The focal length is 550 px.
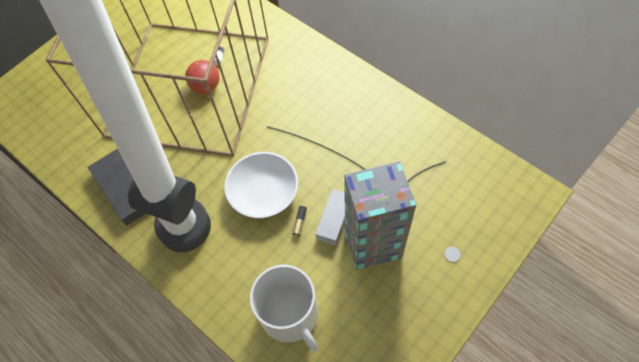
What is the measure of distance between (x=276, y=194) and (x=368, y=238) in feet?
0.767

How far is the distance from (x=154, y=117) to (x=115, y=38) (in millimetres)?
482

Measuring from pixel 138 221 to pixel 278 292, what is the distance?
0.275 meters

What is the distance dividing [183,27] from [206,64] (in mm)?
161

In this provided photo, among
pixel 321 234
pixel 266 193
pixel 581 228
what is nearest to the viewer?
pixel 321 234

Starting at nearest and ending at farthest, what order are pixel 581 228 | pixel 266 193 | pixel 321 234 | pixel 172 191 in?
pixel 172 191, pixel 321 234, pixel 266 193, pixel 581 228

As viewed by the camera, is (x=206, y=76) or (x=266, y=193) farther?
(x=266, y=193)

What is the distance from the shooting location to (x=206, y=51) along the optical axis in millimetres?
1100

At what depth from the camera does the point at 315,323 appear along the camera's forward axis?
2.767 ft

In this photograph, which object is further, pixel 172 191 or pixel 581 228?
pixel 581 228

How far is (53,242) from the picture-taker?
181.1cm

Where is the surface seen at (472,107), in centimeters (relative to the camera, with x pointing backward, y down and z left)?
(-145.2, -19.3, -40.1)

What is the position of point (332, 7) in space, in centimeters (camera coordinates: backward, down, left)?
(-155.2, -48.5, -3.7)

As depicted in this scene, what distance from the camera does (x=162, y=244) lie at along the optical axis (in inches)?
36.12

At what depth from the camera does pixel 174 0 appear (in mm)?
1167

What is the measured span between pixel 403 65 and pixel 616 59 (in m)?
0.585

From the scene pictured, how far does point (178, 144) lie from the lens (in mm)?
985

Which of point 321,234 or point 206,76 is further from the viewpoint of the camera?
point 321,234

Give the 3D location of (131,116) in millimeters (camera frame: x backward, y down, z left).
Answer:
(-633, -74, 215)

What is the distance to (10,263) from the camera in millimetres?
1784

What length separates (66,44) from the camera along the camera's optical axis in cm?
53.7

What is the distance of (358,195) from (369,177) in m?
0.030

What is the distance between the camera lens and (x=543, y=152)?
4.558 feet
